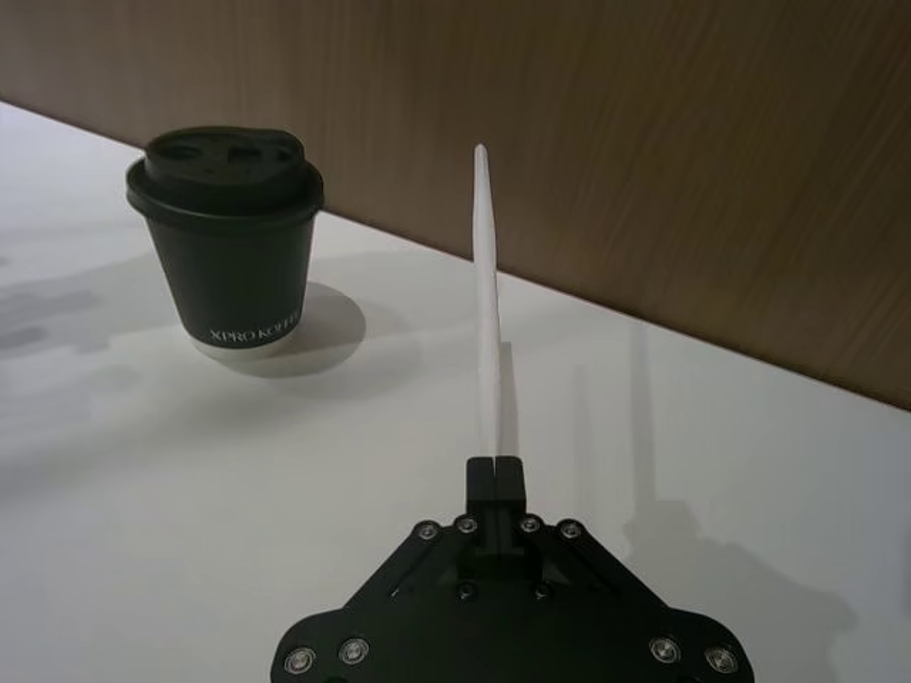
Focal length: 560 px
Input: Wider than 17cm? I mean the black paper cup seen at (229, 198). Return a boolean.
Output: False
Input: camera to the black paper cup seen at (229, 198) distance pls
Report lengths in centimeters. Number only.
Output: 24.2
